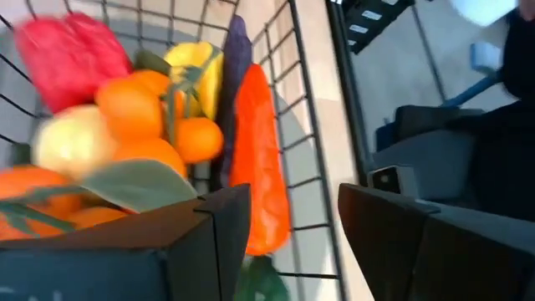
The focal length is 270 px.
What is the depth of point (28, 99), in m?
0.224
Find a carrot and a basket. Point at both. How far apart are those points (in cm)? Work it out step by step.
Carrot: pixel (255, 170), depth ≈ 17.6 cm
Basket: pixel (149, 24), depth ≈ 29.6 cm
Gap across the image ≈ 19.7 cm
Depth gap = 29.6 − 17.6 = 12.0 cm
Straight-line distance = √(gap across the image² + depth gap²) = √(19.7² + 12.0²) = 23.1 cm
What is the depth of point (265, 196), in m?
0.170
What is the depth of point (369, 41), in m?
0.678
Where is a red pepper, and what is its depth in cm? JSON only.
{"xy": [73, 53], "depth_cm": 18.3}
